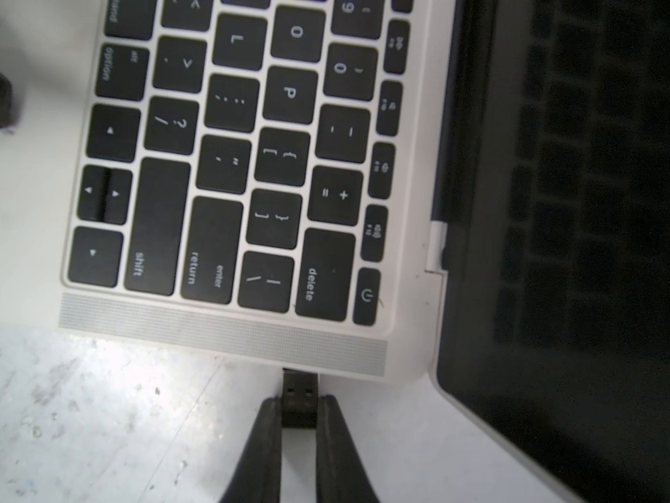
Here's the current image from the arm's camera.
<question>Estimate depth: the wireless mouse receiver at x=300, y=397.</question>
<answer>Maybe 3.6 in.</answer>
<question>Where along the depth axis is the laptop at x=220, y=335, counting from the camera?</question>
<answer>Estimated at 3.4 in.</answer>
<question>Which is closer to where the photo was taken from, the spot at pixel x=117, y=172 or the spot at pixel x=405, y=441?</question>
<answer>The spot at pixel x=117, y=172, it seems.</answer>
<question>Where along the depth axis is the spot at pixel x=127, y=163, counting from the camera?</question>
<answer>Depth: 3.1 in.</answer>
